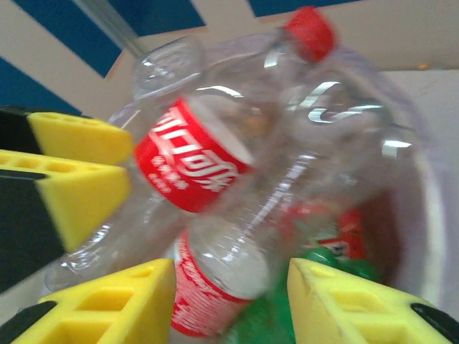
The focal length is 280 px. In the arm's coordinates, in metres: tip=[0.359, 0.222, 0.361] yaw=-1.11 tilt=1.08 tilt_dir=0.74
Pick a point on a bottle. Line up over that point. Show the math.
Bottle: pixel (208, 140)
Spot straight below the gripper: (287, 295)
Error right in the image ≈ -0.019 m
Error up in the image ≈ 0.069 m
Image right, in the arm's axes = (cos(yaw), sin(yaw)) = (cos(-1.11), sin(-1.11)) = (0.445, -0.896)
Image up, in the arm's axes = (-sin(yaw), cos(yaw)) = (0.896, 0.445)
Move = error right · image right + error up · image up = -0.019 · (0.445, -0.896) + 0.069 · (0.896, 0.445) = (0.053, 0.048) m
Goal = tip + move = (0.359, 0.222) + (0.053, 0.048) = (0.412, 0.270) m
Length of the move = √(0.053² + 0.048²) = 0.072 m
Lined up before moving (within 0.02 m)? 0.072 ≥ 0.02, so no
